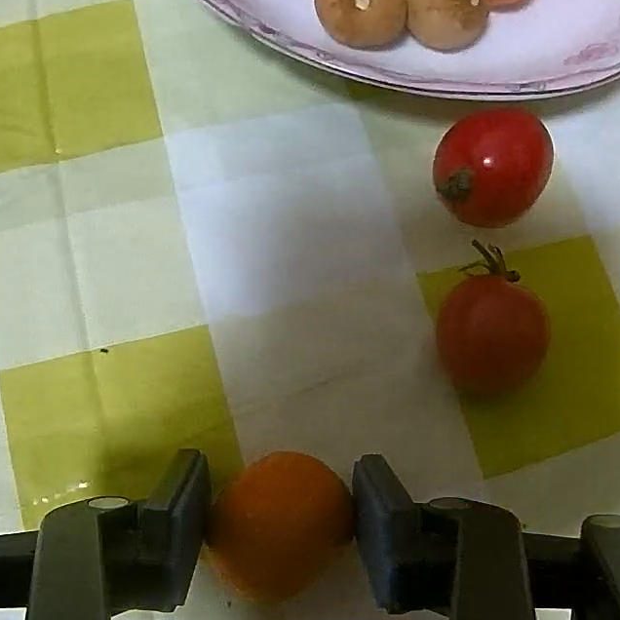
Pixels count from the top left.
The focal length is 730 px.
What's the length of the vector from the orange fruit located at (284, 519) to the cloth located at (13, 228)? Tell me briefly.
Just about 10.8 centimeters.
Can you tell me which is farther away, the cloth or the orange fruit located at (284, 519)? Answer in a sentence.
I'd go with the cloth.
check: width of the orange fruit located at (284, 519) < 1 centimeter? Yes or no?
No.
